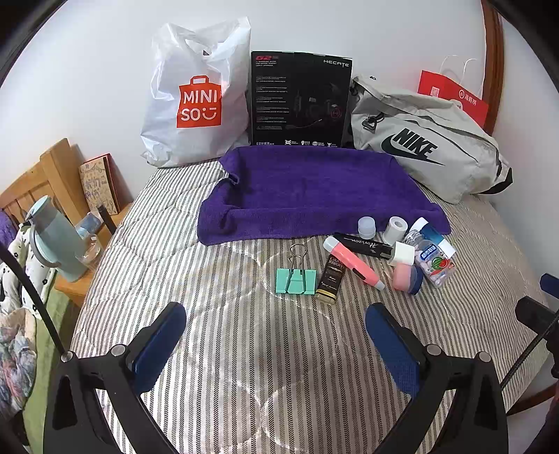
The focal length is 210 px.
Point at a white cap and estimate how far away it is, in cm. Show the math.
Position in the image: (367, 229)
Edges: (367, 216), (367, 239)
Apparent size = 239 - 216 = 23 px
Real size ≈ 2.9 cm
Depth = focal length × real size / apparent size = 210 × 2.9 / 23 = 26.5 cm
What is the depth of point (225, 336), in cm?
18.8
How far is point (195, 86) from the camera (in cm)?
28.9
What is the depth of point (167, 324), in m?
0.085
